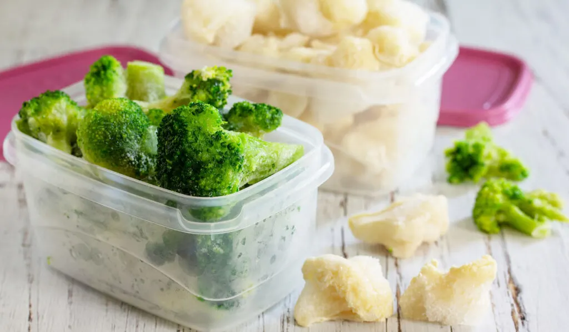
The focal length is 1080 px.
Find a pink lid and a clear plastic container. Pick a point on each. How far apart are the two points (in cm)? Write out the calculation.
Pink lid: pixel (483, 88), depth ~ 63.1 cm
Clear plastic container: pixel (344, 103), depth ~ 51.4 cm
Offset in the image plane ~ 9.0 cm
Depth offset = 63.1 - 51.4 = 11.7 cm
Distance = sqrt(offset in the image plane**2 + depth offset**2) = sqrt(9.0**2 + 11.7**2) = 14.8 cm
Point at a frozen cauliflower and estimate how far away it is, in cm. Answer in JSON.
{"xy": [403, 223], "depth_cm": 48.1}
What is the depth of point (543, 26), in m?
0.773
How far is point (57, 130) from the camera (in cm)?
44.5
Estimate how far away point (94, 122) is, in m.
0.430
